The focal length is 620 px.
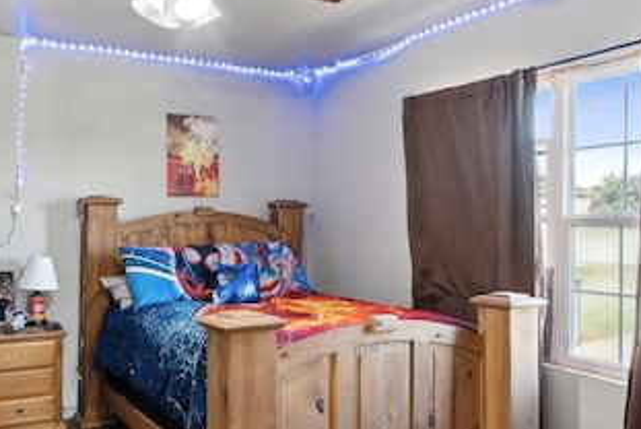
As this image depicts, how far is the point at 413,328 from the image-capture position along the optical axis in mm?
2679

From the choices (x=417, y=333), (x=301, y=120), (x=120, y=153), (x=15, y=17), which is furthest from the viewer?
(x=301, y=120)

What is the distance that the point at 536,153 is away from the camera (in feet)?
10.6

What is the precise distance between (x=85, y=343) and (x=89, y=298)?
0.94 ft

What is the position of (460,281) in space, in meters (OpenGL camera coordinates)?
(0.73, -0.36, -3.43)

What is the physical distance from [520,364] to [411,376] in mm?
508

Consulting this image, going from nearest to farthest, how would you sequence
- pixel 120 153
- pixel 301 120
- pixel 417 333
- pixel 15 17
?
pixel 417 333, pixel 15 17, pixel 120 153, pixel 301 120

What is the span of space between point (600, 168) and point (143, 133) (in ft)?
8.85

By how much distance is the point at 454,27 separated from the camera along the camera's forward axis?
3580 millimetres

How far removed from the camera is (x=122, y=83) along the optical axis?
13.1 ft

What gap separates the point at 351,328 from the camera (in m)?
2.51

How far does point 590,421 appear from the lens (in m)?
2.96

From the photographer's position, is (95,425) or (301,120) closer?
(95,425)

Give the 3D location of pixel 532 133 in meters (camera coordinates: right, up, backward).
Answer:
(1.01, 0.40, -3.14)

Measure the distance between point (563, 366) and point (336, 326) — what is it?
129cm

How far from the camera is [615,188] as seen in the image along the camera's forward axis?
9.74 ft

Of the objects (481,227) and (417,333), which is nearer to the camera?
(417,333)

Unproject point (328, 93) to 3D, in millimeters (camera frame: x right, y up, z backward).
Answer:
(46, 887, -4604)

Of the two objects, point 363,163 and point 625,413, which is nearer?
point 625,413

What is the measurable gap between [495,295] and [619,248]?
596mm

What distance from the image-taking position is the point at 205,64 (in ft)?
14.2

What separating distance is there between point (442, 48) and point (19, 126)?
2559 mm

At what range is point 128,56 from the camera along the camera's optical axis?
4.00 metres
